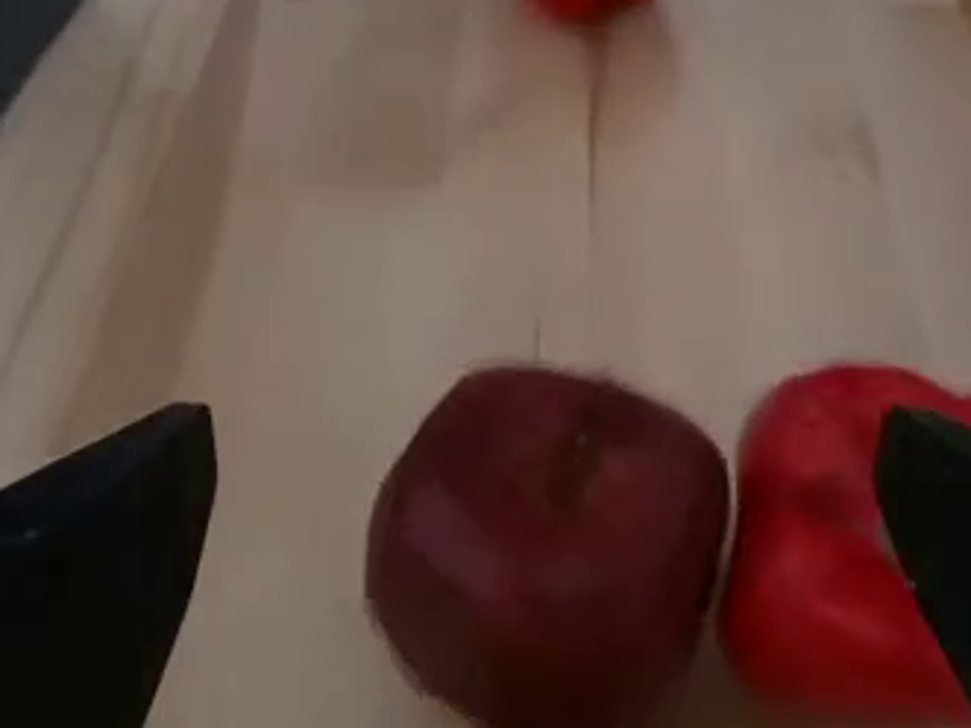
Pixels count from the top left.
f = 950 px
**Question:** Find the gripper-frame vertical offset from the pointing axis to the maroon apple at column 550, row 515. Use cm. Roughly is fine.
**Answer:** Down: 3 cm.

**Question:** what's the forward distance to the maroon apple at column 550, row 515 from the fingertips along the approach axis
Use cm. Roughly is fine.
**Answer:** Roughly 4 cm.

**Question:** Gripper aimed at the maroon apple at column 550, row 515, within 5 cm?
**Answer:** Yep.

